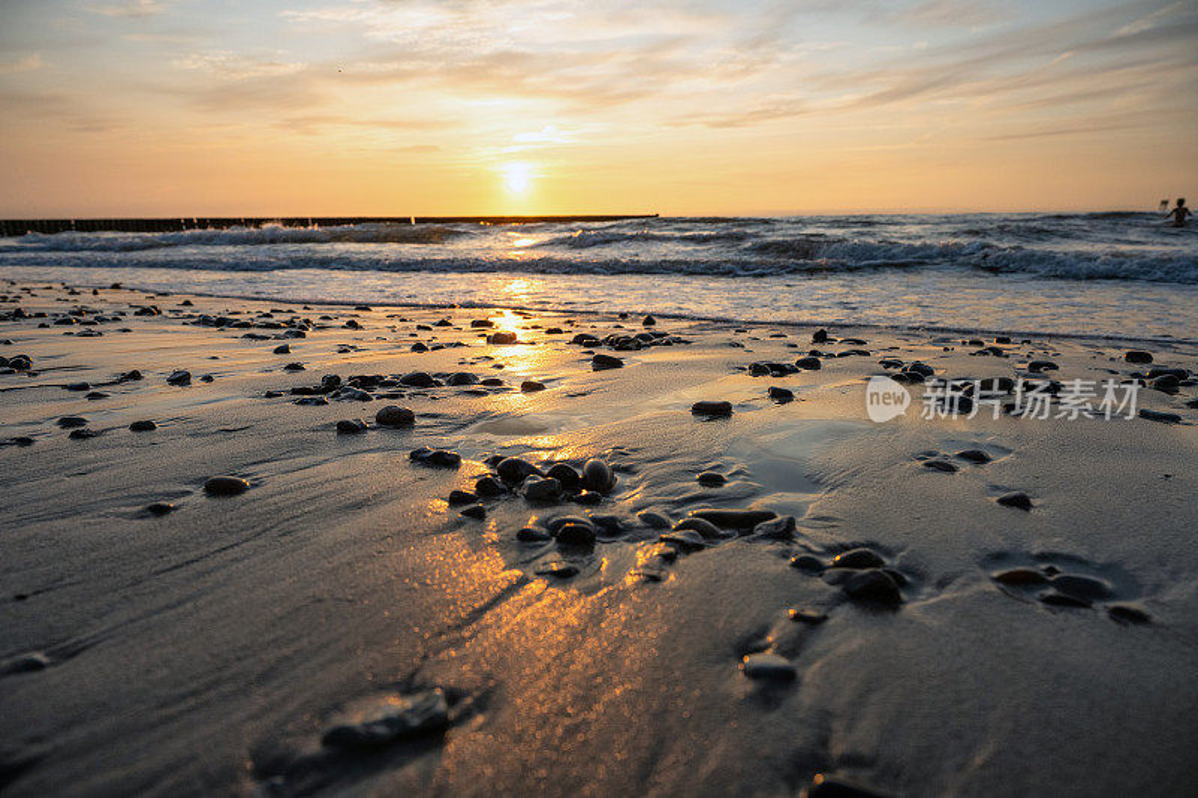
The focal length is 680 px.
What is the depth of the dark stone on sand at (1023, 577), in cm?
205.7
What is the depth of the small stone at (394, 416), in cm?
373.8
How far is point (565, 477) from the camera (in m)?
2.781
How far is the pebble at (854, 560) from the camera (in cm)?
213.3
